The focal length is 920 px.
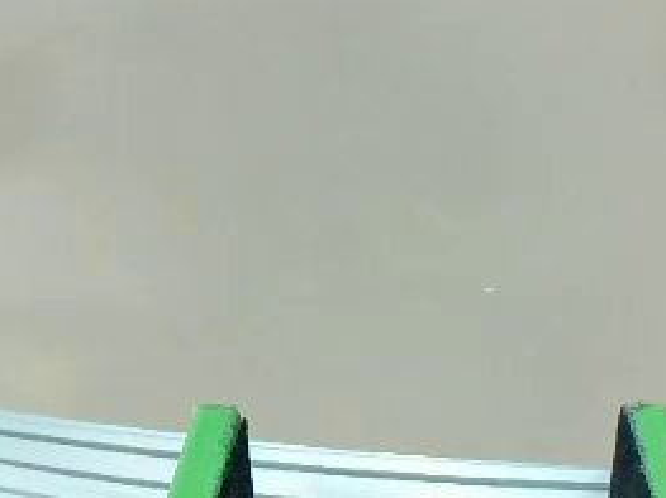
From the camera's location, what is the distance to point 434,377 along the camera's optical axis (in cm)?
52.9

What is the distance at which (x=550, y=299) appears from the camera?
501mm

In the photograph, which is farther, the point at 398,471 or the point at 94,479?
the point at 94,479

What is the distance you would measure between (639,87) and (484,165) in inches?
3.75

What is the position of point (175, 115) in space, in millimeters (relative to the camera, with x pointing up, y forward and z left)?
(81, 547, 96)

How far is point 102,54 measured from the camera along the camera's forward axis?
0.56 meters

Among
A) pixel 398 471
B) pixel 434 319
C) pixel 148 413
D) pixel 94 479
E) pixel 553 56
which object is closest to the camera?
pixel 553 56

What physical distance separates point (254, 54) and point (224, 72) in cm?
2.2

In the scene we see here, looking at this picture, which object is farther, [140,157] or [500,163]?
[140,157]

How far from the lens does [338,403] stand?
549 mm

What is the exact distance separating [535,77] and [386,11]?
91mm

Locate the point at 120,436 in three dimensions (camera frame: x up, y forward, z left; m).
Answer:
(-0.161, 0.766, 0.184)

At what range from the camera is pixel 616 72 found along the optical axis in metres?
0.47

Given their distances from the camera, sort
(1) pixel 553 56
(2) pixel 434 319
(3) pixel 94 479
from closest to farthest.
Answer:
(1) pixel 553 56
(2) pixel 434 319
(3) pixel 94 479

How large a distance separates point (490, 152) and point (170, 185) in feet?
0.64

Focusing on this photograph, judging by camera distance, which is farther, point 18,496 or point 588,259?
point 18,496

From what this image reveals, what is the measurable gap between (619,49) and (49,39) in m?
0.35

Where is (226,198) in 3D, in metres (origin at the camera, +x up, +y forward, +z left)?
(0.030, 0.547, 0.064)

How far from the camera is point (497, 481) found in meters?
0.67

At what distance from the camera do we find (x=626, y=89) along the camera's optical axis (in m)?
0.47

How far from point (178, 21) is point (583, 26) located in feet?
0.78

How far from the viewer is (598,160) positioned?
0.48 meters

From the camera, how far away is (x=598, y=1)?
0.47m
